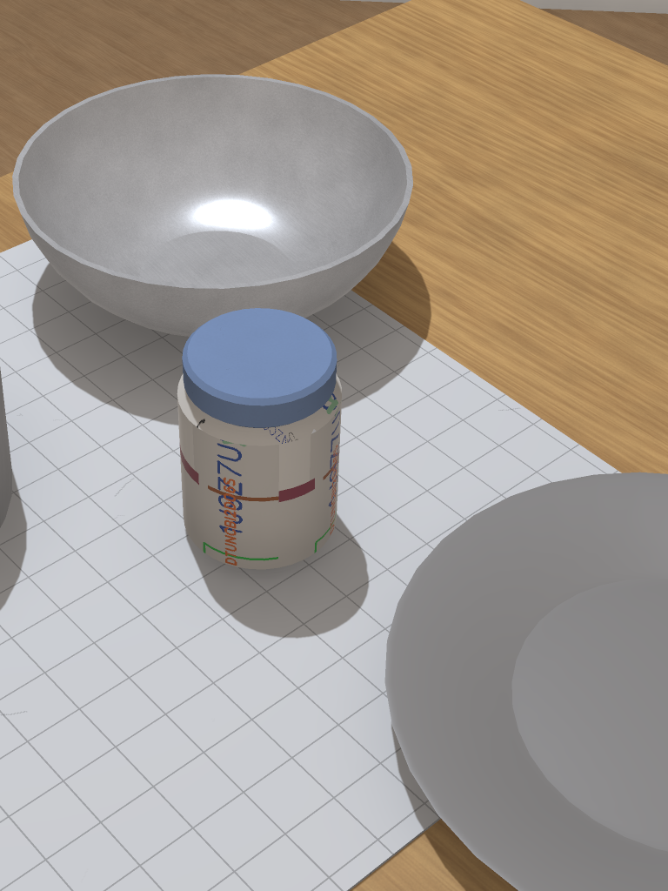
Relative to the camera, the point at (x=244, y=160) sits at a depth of eighty-three centimetres.
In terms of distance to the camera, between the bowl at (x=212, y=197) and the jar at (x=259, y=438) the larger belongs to the bowl.
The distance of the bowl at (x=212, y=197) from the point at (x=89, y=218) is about seven centimetres.
